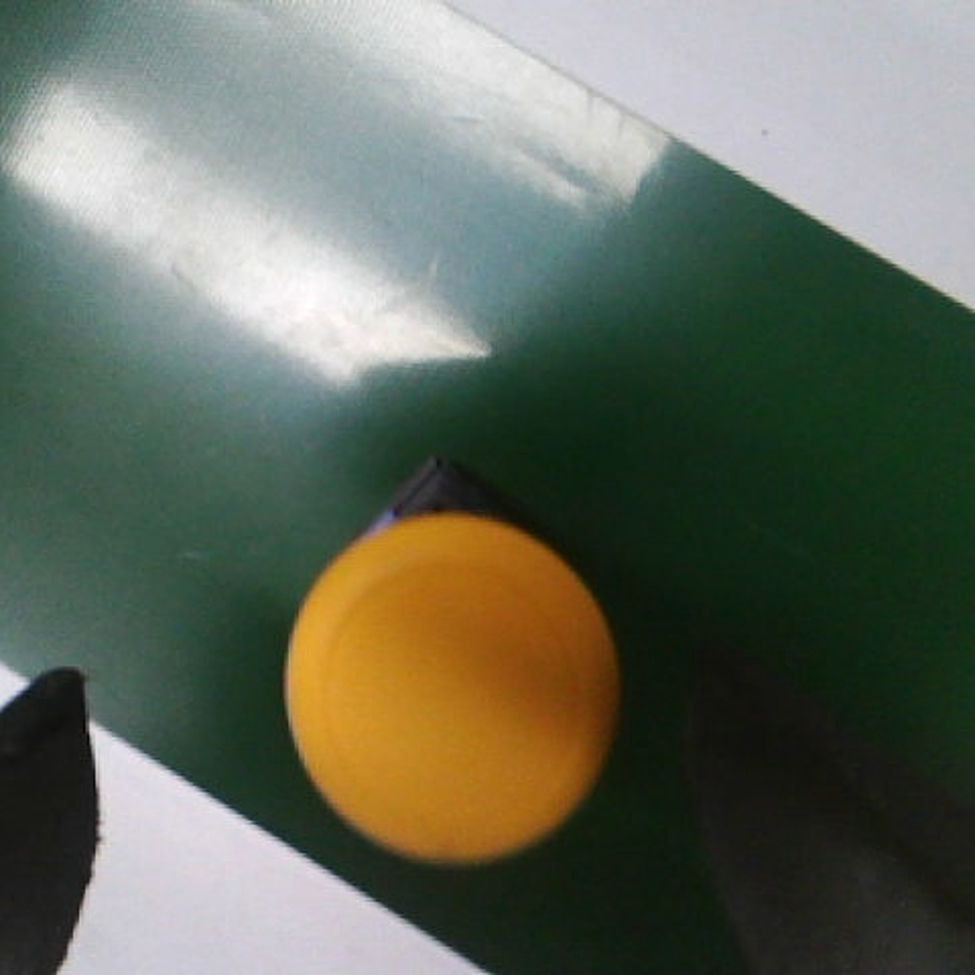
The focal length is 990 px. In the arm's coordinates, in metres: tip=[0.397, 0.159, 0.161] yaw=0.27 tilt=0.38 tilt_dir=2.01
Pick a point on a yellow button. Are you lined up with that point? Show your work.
Yellow button: pixel (453, 675)
Going straight down, the gripper lands at: (400, 736)
Gap right in the picture ≈ 0.007 m
Gap up in the picture ≈ 0.010 m
Picture right, in the arm's axes = (cos(yaw), sin(yaw)) = (cos(0.27), sin(0.27)) = (0.964, 0.267)
Picture up, in the arm's axes = (-sin(yaw), cos(yaw)) = (-0.267, 0.964)
Move = gap right · picture right + gap up · picture up = 0.007 · (0.964, 0.267) + 0.010 · (-0.267, 0.964) = (0.004, 0.012) m
New position = tip + move = (0.397, 0.159) + (0.004, 0.012) = (0.401, 0.171) m
Length of the move = √(0.004² + 0.012²) = 0.013 m
Lined up (within 0.02 m)? 0.013 < 0.02, so yes
